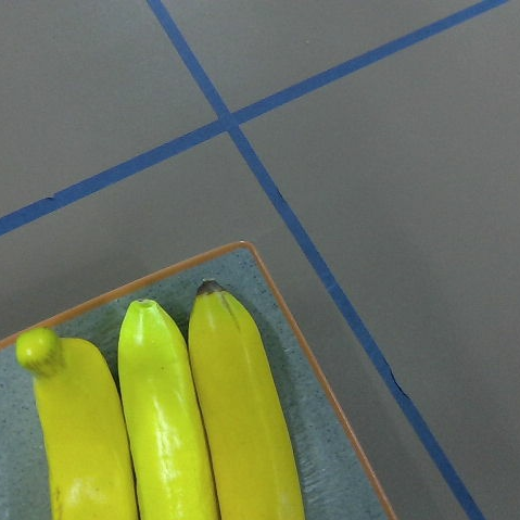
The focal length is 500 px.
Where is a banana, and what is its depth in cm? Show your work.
Position in the image: (77, 401)
Opposite edges: (43, 433), (122, 416)
Size in pixels = sqrt((122 - 43)^2 + (433 - 416)^2) = 81 px
True size: about 3.3 cm
Distance from the camera = focal length * true size / size in pixels = 500 * 3.3 / 81 = 20.4 cm
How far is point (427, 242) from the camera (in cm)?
38.2
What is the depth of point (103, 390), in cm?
22.2
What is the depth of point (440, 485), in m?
0.34
